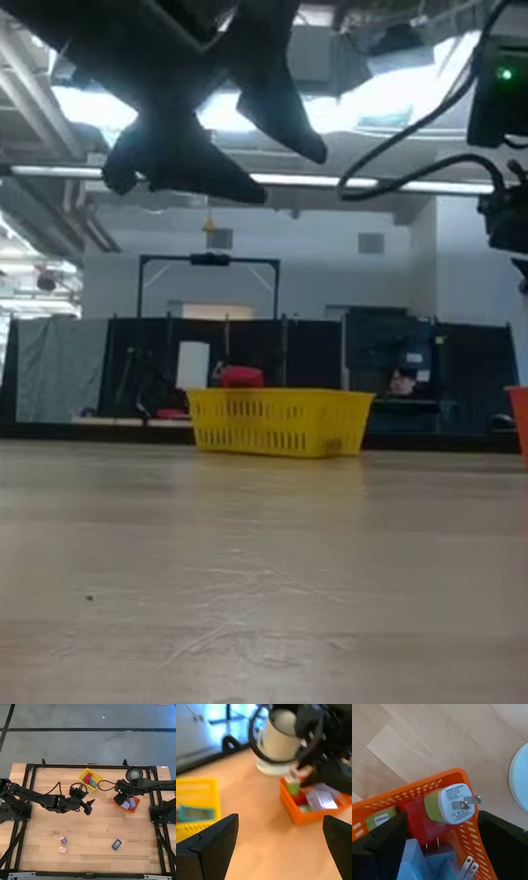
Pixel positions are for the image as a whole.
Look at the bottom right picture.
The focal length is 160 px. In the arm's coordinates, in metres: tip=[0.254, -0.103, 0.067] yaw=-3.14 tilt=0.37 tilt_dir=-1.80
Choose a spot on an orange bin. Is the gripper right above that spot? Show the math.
Orange bin: pixel (354, 819)
Going straight down, the gripper lands at: (442, 815)
Error right in the image ≈ -0.074 m
Error up in the image ≈ -0.006 m
Image right, in the arm's axes = (cos(yaw), sin(yaw)) = (cos(-3.14), sin(-3.14)) = (-1.000, -0.002)
Image up, in the arm's axes = (-sin(yaw), cos(yaw)) = (0.002, -1.000)
Move = error right × image right + error up × image up = -0.074 × (-1.000, -0.002) + (-0.006) × (0.002, -1.000) = (0.074, 0.006) m
Goal = tip + move = (0.254, -0.103) + (0.074, 0.006) = (0.328, -0.097) m
Distance to move = √(0.074² + 0.006²) = 0.074 m
Lined up (within 0.02 m)? 0.074 ≥ 0.02, so no
